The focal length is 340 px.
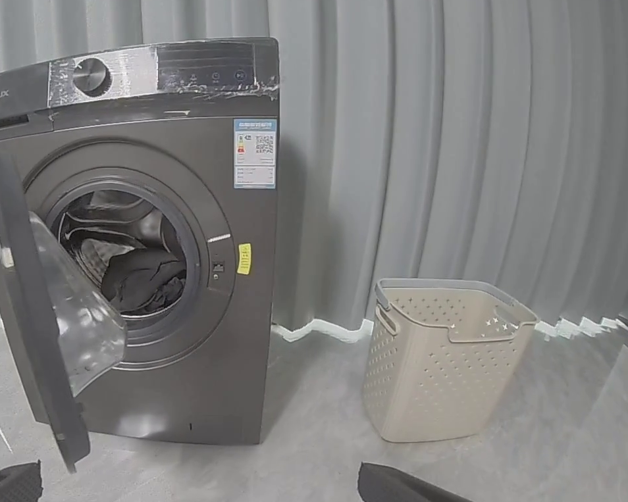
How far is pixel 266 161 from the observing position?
543 mm

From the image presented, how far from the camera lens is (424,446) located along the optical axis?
0.823m

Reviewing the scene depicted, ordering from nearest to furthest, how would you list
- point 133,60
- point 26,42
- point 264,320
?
point 133,60 < point 264,320 < point 26,42

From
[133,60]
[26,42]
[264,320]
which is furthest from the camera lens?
[26,42]

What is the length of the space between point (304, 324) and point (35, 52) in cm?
138.4

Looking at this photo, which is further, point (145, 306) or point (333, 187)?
point (333, 187)

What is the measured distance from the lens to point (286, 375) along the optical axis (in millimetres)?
1038

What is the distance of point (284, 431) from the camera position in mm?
804

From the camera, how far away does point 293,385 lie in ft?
3.274

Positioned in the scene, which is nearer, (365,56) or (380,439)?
(380,439)

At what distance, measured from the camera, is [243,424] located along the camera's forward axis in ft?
2.280

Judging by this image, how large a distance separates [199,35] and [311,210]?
66.7cm

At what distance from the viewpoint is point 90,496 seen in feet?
1.592

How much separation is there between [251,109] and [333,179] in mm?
712

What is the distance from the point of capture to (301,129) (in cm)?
108.0

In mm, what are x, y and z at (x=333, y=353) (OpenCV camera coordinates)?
(78, 355, 1198)

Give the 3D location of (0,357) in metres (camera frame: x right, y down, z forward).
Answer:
(-1.073, 0.361, 0.813)

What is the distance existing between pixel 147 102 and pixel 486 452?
3.600 feet

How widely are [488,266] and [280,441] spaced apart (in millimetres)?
1081

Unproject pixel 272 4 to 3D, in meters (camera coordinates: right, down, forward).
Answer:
(-0.075, -0.775, 0.972)

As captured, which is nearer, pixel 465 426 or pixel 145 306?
pixel 145 306

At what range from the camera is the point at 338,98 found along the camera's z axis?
44.26 inches

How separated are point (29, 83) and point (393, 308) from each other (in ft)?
2.787
